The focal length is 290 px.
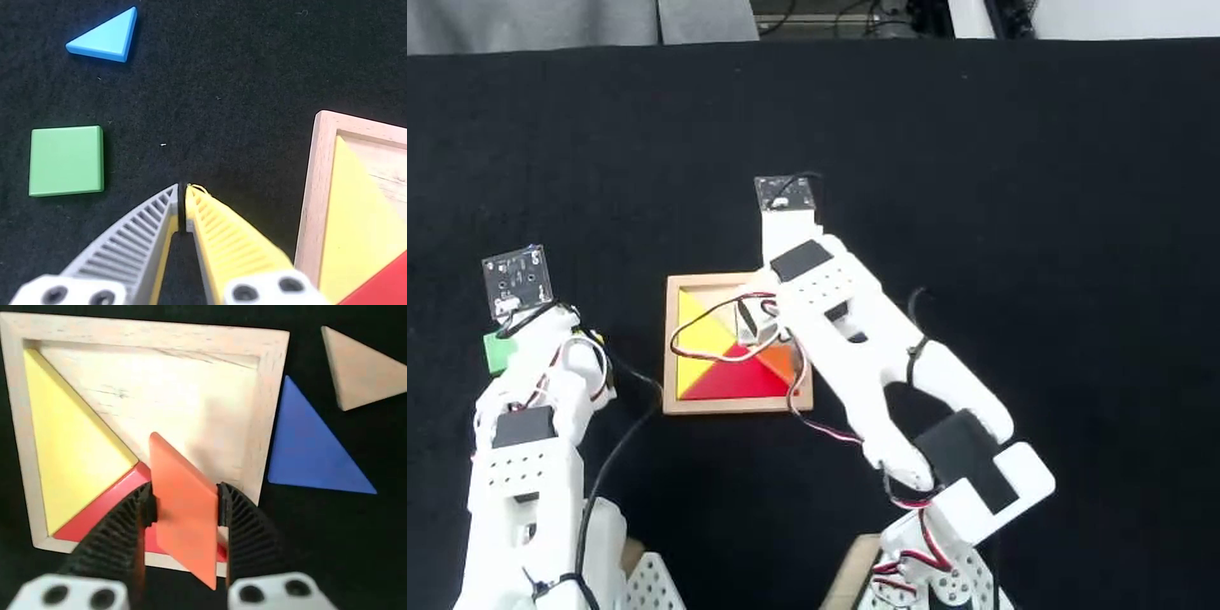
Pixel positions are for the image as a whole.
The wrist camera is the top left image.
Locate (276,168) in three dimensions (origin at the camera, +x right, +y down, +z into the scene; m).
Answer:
(0.045, 0.011, 0.165)

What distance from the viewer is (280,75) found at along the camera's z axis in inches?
7.04

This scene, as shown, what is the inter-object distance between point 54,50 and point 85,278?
0.144 m

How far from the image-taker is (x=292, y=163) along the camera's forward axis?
0.545ft

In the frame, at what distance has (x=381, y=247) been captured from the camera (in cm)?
15.6

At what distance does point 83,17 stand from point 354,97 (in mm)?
174

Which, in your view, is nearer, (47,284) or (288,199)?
(47,284)

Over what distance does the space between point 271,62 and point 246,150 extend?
0.194ft

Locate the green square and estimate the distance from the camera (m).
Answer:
(65,160), 0.151 m

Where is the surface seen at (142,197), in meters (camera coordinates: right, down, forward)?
(-0.030, 0.027, 0.157)

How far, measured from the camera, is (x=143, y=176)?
160 millimetres

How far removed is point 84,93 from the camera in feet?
0.556

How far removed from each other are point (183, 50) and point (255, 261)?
0.442 feet

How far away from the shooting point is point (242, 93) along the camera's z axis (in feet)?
0.573

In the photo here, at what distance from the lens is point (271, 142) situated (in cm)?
16.8

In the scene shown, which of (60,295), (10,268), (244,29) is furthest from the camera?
(244,29)

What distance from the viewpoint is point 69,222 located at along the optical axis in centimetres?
15.2

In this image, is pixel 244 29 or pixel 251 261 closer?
pixel 251 261
